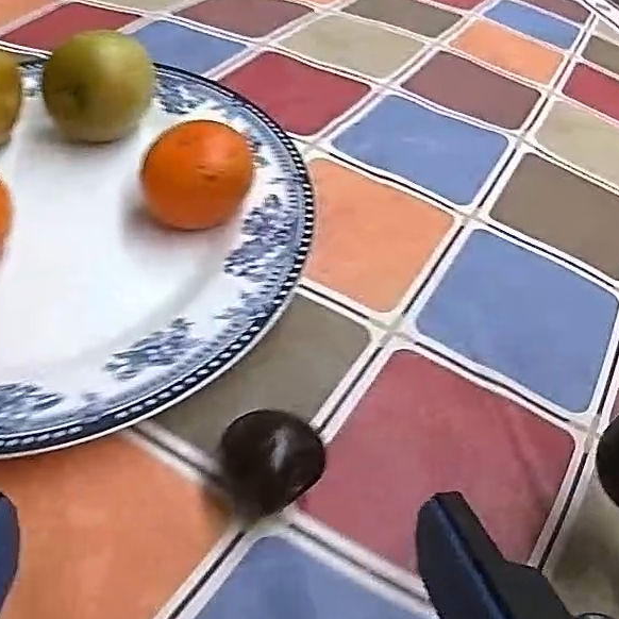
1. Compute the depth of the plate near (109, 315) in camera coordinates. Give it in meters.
approx. 0.212 meters
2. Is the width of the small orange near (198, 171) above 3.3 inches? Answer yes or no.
no
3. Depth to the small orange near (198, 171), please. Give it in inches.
approx. 8.5 inches
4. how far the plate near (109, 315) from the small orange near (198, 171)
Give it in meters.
approx. 0.057 meters
